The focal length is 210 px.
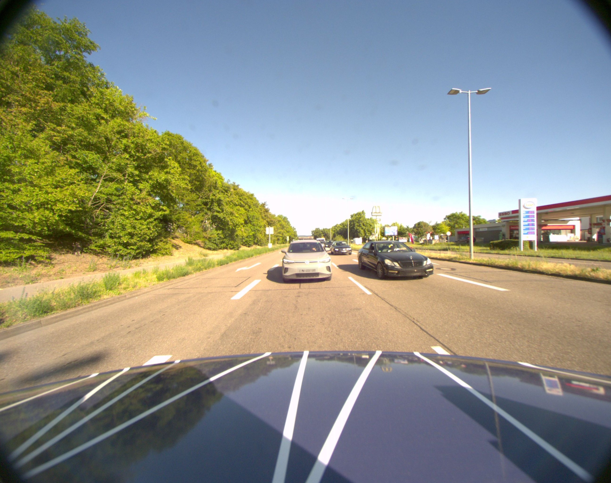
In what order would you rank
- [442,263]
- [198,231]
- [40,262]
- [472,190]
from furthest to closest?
1. [198,231]
2. [442,263]
3. [472,190]
4. [40,262]

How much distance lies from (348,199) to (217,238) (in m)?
28.9

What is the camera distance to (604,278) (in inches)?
272

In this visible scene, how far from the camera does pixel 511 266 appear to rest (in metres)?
9.92

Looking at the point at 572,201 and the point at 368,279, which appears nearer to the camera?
the point at 368,279

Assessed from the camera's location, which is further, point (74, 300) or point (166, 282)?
point (166, 282)

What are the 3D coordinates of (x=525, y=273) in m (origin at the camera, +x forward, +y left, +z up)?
(8.98, -9.16, -1.24)

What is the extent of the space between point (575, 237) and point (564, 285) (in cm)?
5909

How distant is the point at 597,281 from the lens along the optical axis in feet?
22.5

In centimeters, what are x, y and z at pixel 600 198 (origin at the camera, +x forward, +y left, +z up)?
(2533, -3475, 536)

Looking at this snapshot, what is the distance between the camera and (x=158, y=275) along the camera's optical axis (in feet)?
27.0

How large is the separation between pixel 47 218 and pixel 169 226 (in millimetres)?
11482

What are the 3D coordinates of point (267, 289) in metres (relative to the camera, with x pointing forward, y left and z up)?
(7.67, 1.41, -1.63)

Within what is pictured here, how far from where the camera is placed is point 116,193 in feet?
40.8

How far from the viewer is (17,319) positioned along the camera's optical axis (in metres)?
4.23

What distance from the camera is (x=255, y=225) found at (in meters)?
39.5

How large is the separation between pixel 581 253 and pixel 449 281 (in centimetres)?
2410

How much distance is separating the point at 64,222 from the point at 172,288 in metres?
5.93

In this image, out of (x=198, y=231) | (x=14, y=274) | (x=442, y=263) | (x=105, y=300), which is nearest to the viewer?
(x=105, y=300)

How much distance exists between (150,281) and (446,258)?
16781mm

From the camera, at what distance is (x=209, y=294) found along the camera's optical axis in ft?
23.9

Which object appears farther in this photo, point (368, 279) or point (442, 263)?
point (442, 263)

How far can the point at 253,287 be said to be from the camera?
8.21 metres
